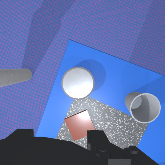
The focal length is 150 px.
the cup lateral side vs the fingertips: Right.
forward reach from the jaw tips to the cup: 11.7 inches.
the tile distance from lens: 16.3 inches.
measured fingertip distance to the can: 11.0 inches.
